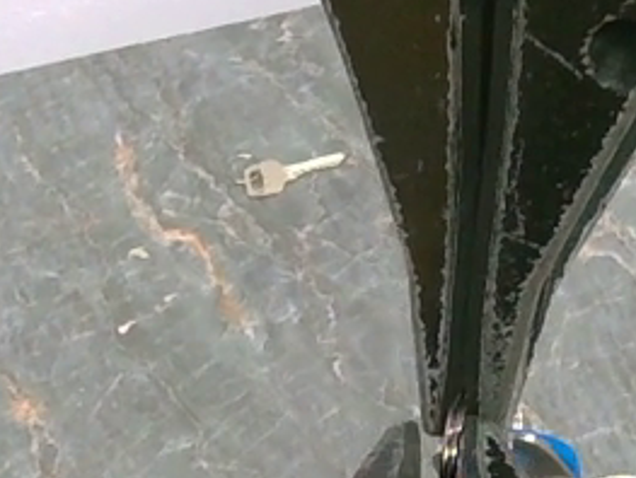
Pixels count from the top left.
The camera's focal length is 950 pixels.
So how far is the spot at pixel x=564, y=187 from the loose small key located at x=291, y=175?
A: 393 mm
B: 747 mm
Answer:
A
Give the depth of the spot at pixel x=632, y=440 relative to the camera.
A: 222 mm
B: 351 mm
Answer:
B
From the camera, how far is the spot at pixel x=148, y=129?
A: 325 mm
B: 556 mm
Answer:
B
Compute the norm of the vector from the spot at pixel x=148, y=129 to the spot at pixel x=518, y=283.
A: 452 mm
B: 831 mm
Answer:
A
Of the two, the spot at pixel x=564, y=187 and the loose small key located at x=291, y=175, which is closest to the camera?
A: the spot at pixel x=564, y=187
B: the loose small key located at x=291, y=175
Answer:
A
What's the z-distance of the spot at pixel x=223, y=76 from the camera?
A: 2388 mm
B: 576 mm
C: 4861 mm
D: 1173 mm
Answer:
B
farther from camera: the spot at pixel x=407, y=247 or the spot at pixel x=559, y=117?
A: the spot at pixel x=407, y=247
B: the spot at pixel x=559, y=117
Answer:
A
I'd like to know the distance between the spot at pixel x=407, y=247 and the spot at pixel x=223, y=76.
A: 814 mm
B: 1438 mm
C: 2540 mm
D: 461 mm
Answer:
D
